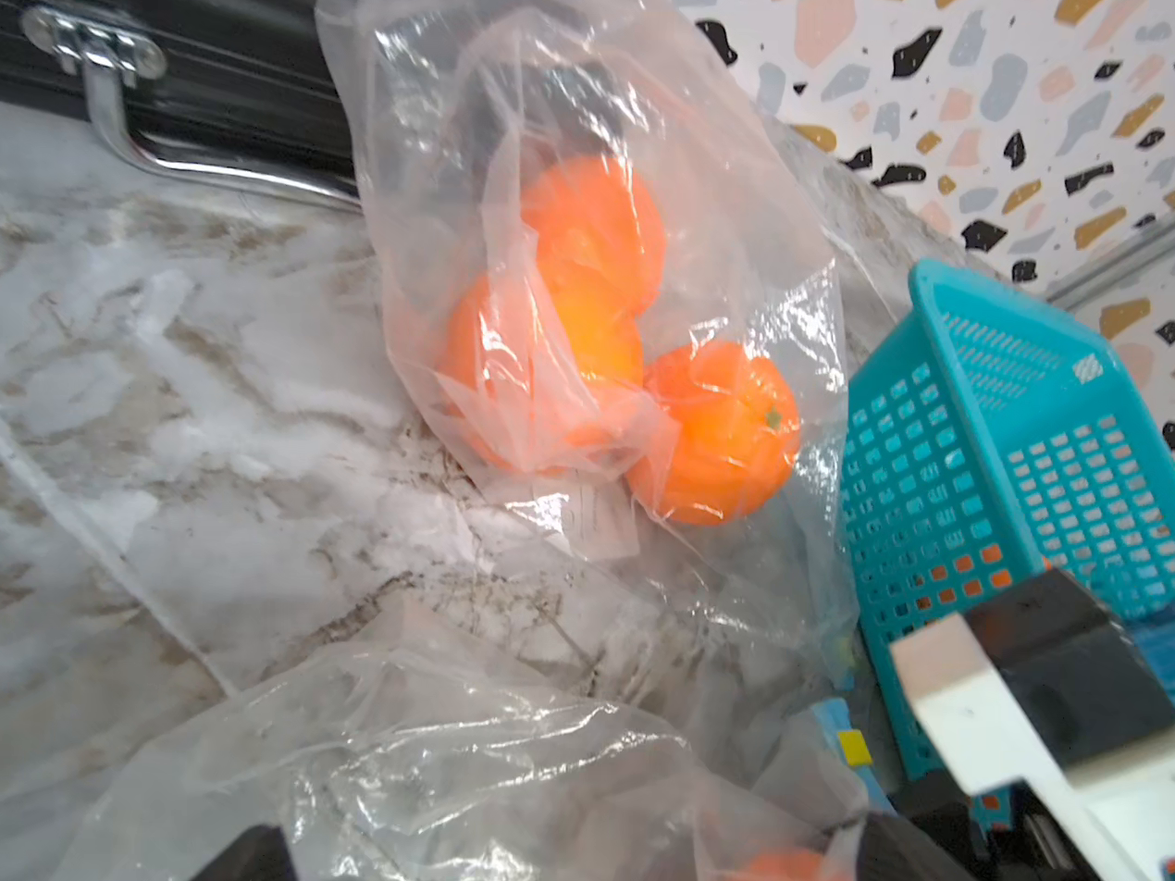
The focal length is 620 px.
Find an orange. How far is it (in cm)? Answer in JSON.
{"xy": [725, 393], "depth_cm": 22.9}
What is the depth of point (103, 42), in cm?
18.6
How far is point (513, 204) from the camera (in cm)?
18.8
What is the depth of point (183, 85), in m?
0.208
